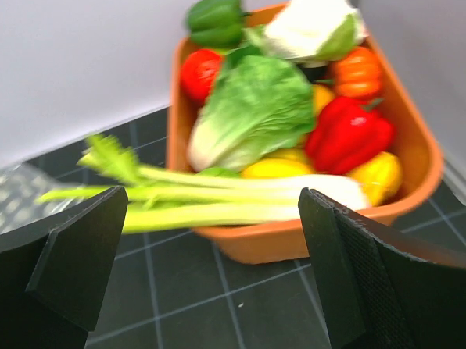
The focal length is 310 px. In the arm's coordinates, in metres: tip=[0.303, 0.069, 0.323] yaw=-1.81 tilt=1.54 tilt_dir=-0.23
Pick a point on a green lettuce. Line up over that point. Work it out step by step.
Green lettuce: at (256, 114)
Where the gripper would land: (276, 320)
Error right in the image ≈ 0.017 m (measured parallel to the ground, though from here the point appears left of the landing spot)
Error up in the image ≈ 0.173 m
Image right, in the arm's axes = (cos(yaw), sin(yaw)) = (cos(-1.81), sin(-1.81)) = (-0.237, -0.972)
Image up, in the arm's axes = (-sin(yaw), cos(yaw)) = (0.972, -0.237)
Move = error right × image right + error up × image up = 0.017 × (-0.237, -0.972) + 0.173 × (0.972, -0.237) = (0.164, -0.058) m
Goal = tip + move = (0.303, 0.069) + (0.164, -0.058) = (0.467, 0.011) m
Distance to move = √(0.164² + (-0.058)²) = 0.174 m
Lined up to begin with (within 0.02 m)? 0.174 ≥ 0.02, so no
